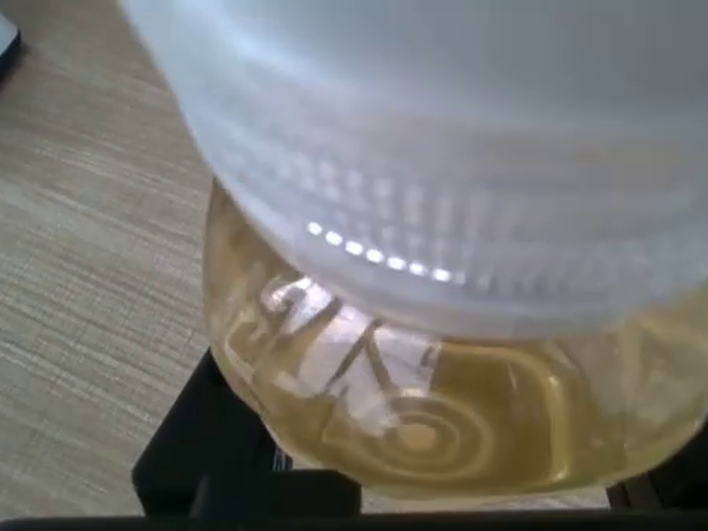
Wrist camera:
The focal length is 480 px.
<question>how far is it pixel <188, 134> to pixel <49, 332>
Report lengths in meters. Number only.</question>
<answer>0.104</answer>
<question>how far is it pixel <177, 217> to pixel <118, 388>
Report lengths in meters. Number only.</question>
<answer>0.075</answer>
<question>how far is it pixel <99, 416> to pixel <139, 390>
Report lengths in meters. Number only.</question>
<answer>0.017</answer>
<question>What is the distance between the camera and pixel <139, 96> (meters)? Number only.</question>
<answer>0.246</answer>
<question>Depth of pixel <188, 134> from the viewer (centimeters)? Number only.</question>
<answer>23.0</answer>
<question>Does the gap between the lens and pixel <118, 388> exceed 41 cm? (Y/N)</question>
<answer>N</answer>
